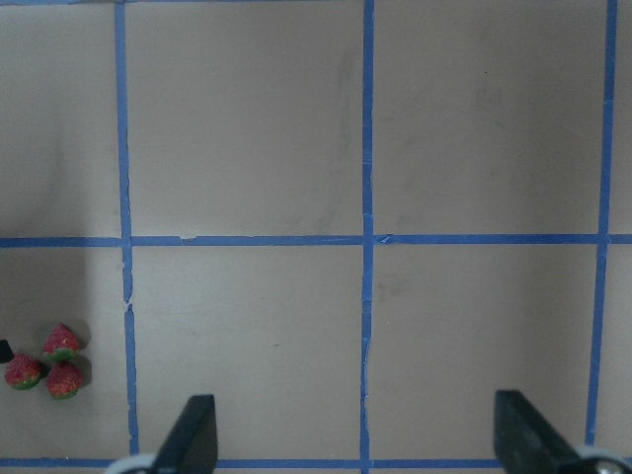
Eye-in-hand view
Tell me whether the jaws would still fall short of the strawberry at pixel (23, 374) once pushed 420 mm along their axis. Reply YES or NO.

NO

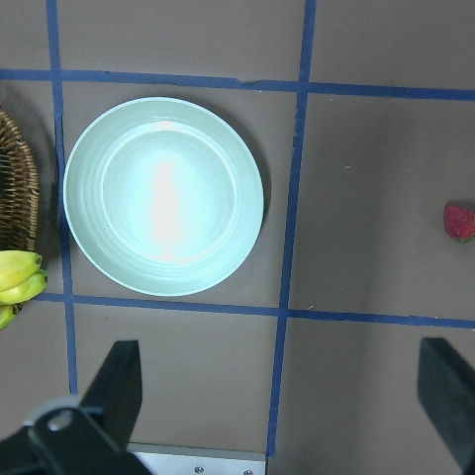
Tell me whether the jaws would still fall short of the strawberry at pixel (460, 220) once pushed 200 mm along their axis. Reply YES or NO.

YES

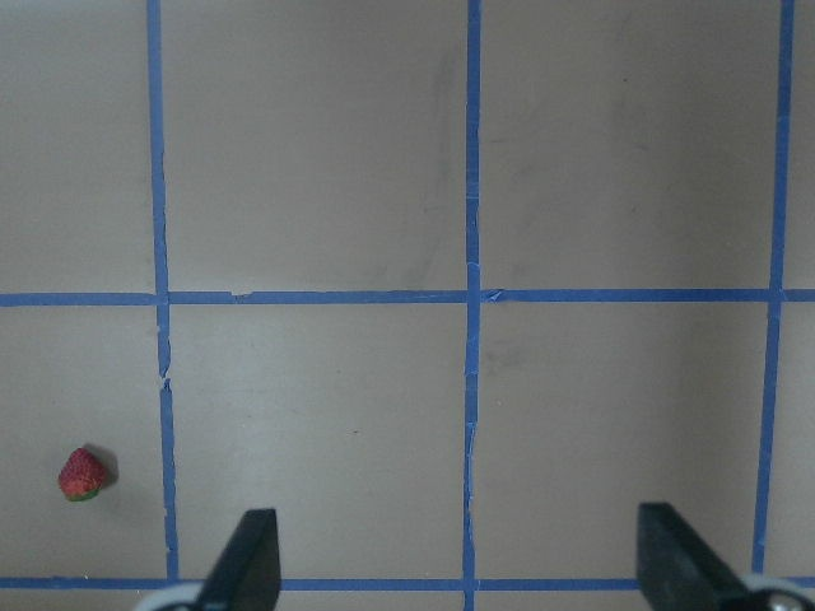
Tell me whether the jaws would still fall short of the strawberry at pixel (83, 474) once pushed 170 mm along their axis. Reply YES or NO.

YES

